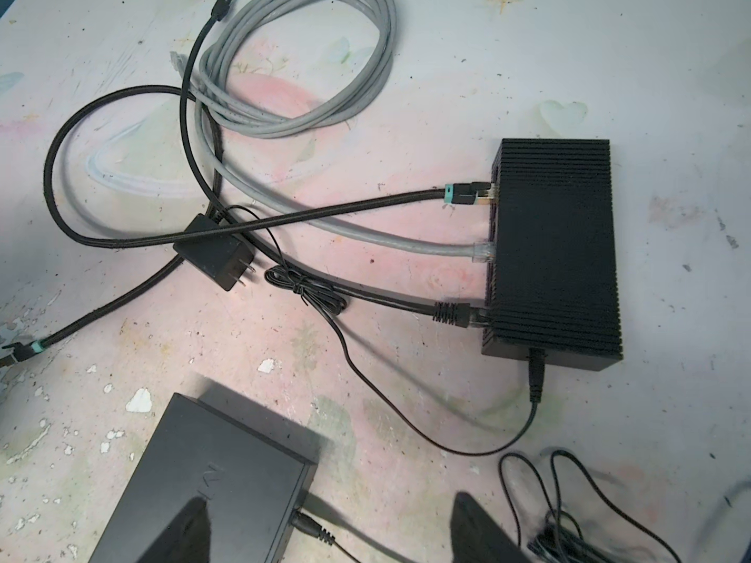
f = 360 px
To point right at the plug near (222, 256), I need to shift 0.072 m left and 0.001 m up.
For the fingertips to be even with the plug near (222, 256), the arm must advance 0.189 m.
